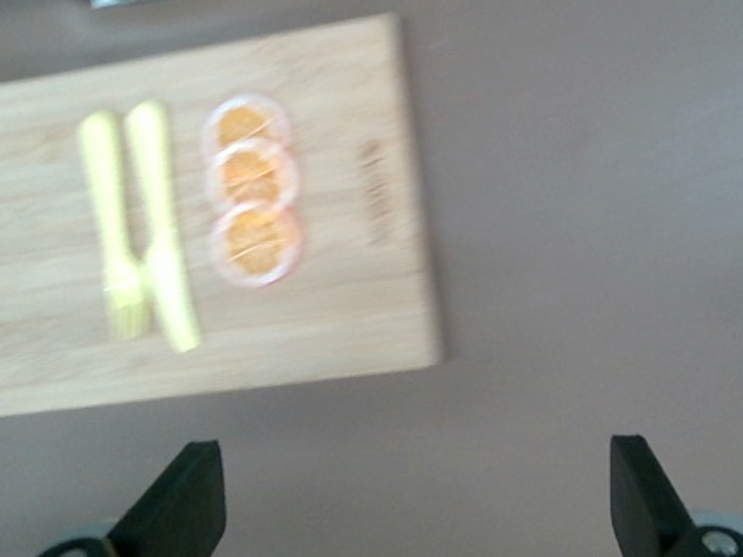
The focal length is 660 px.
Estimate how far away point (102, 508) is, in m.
0.473
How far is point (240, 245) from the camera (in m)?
0.446
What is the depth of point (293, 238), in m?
0.446
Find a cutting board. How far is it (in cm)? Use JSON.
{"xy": [352, 309], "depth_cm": 44.5}
